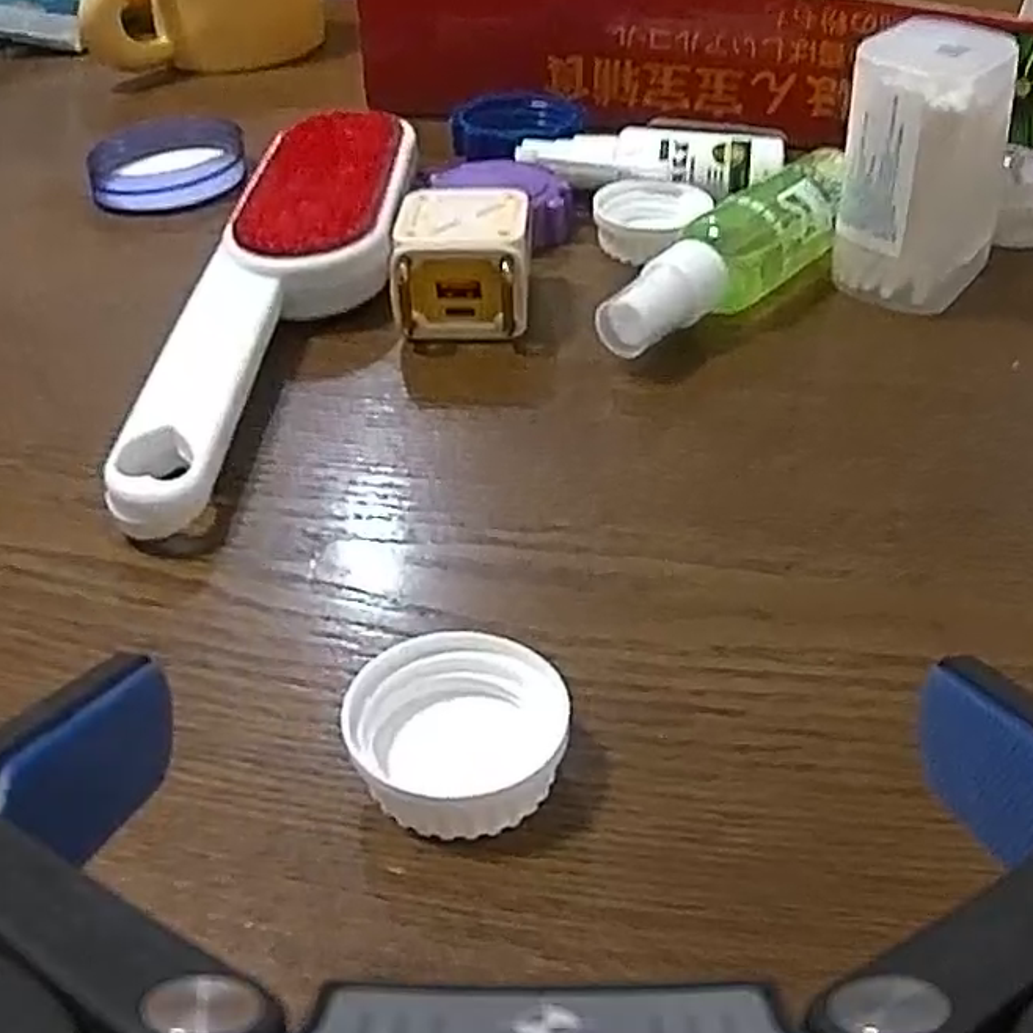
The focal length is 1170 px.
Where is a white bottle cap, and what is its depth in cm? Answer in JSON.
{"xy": [683, 281], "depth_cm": 33.6}
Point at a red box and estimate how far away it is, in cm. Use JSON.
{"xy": [639, 11], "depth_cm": 46.5}
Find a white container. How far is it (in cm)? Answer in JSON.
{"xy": [936, 82], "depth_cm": 32.9}
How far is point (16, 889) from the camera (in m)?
0.065
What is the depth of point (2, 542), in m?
0.273
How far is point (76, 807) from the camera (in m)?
0.100
